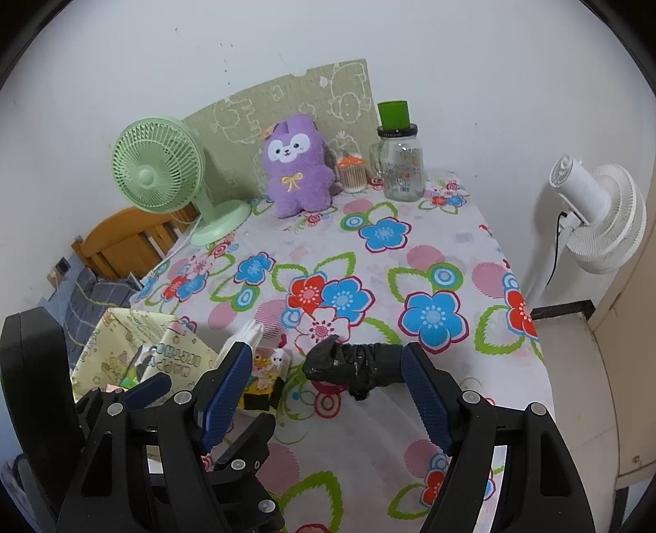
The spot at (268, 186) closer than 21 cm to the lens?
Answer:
No.
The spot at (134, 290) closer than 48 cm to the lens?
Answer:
No.
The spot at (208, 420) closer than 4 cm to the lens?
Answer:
No.
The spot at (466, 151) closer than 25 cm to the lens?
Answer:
No.
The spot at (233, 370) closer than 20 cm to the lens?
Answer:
Yes.
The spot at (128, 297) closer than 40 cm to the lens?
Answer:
No.
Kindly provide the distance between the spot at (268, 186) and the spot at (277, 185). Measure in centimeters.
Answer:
3.1
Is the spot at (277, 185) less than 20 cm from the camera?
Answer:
No.
